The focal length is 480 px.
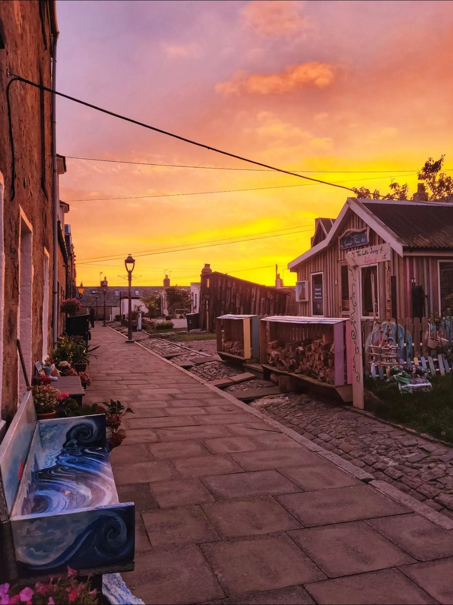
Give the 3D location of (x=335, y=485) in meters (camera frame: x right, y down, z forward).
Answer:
(1.08, 1.81, 4.79)

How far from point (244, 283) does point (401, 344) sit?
57.6 ft

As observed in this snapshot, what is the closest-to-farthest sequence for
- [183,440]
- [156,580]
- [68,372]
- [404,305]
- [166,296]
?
[156,580] → [183,440] → [68,372] → [404,305] → [166,296]

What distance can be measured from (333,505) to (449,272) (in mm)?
9610

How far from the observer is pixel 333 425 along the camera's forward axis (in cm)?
719

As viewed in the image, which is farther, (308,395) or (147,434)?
(308,395)

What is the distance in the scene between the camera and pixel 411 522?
398cm

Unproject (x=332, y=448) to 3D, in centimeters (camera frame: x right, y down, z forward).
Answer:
(139, 192, 634)

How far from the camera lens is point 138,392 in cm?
999

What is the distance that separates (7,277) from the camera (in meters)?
4.17

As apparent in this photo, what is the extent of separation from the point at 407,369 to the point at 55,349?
6.95m

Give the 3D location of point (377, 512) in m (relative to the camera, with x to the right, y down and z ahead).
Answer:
(1.30, 1.81, 4.15)

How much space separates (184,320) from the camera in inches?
1373

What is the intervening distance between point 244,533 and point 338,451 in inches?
110

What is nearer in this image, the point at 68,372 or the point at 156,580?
the point at 156,580

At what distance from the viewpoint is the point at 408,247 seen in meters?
11.6

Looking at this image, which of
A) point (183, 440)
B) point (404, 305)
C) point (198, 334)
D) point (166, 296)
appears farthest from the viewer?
point (166, 296)

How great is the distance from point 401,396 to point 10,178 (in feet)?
20.4

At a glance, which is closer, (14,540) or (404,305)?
(14,540)

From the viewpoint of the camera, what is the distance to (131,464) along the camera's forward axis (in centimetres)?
540

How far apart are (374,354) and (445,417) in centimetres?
209

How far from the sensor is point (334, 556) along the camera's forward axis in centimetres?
337

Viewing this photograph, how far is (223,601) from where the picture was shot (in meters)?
2.85
